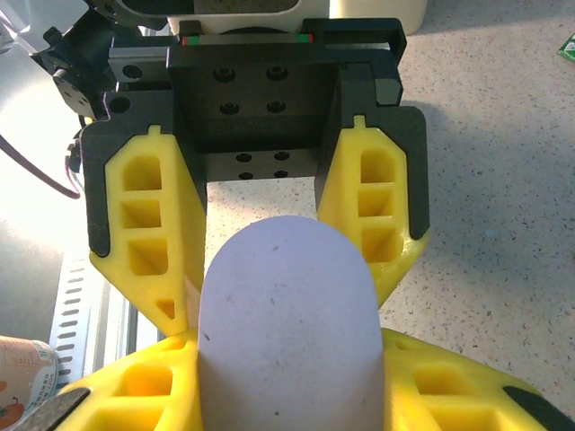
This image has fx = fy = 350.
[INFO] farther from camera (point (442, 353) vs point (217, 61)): point (217, 61)
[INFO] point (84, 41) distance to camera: 28.9cm
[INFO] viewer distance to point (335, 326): 7.4cm
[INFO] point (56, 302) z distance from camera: 35.0cm
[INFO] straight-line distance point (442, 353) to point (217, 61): 9.7cm
